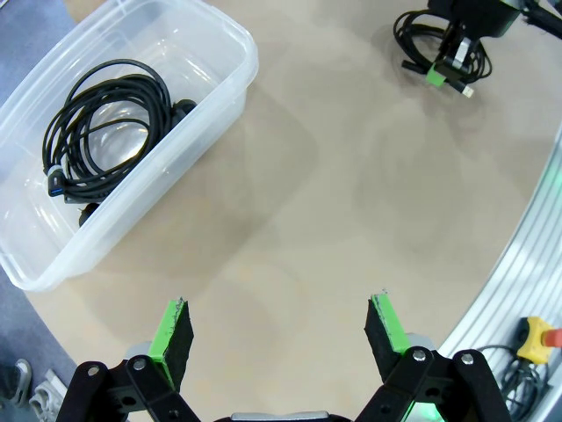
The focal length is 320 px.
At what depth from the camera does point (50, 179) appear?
276 millimetres

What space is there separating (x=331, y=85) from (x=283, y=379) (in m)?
0.362

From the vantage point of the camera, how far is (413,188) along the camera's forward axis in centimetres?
36.5

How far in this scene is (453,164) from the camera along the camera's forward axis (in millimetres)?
372

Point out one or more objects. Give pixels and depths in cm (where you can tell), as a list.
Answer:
- bin [237,78]: 25.7 cm
- red button [553,338]

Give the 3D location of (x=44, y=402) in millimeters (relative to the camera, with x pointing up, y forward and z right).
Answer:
(-875, 1004, -1113)

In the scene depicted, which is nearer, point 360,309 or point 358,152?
point 360,309

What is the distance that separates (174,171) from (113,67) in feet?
0.616

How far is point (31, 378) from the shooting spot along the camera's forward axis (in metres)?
1.095

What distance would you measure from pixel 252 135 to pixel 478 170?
0.304 meters

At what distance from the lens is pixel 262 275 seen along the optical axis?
347mm

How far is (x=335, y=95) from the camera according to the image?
380 mm

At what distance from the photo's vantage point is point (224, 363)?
33.1 cm

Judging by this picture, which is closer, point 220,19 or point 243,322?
point 220,19

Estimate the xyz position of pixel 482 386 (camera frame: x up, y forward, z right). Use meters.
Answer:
(-0.052, 0.073, 0.061)

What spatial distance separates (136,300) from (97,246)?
0.270 feet

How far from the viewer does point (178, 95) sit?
1.193ft

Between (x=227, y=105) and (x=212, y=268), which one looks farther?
(x=212, y=268)
